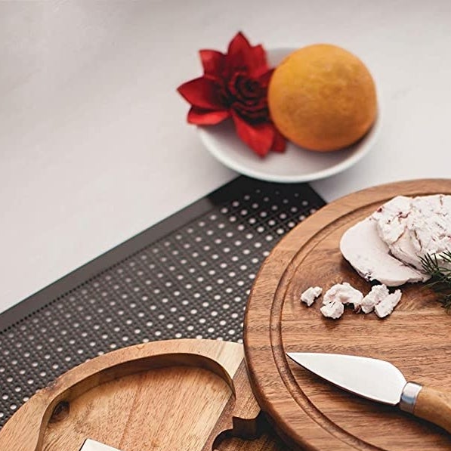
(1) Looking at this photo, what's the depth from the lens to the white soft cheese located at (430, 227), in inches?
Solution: 29.0 inches.
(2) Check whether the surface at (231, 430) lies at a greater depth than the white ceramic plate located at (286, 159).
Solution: Nope.
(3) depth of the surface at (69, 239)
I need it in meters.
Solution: 0.829 meters.
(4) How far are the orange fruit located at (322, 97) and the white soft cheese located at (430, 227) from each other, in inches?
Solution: 4.7 inches.
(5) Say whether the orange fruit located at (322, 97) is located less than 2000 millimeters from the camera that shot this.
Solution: Yep.
